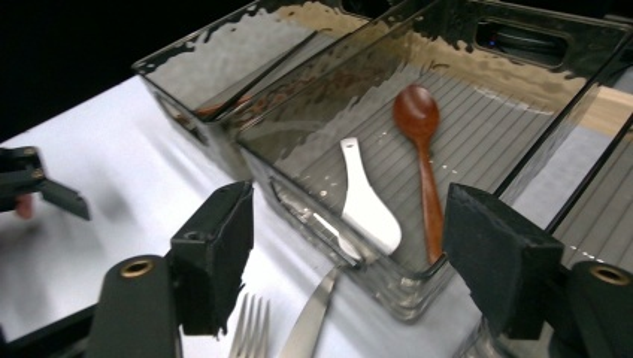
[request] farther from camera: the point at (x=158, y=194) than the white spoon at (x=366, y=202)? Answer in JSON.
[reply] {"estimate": true}
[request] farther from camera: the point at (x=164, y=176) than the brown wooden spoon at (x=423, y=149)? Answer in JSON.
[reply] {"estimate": true}
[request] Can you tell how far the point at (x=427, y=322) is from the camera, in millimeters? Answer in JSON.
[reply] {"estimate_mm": 197}
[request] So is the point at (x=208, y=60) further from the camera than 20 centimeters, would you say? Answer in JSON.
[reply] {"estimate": true}
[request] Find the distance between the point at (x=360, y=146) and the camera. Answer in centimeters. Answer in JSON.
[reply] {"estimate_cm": 30.2}
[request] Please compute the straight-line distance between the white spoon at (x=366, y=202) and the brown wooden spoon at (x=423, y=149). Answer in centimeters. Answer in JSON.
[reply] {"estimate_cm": 7.3}
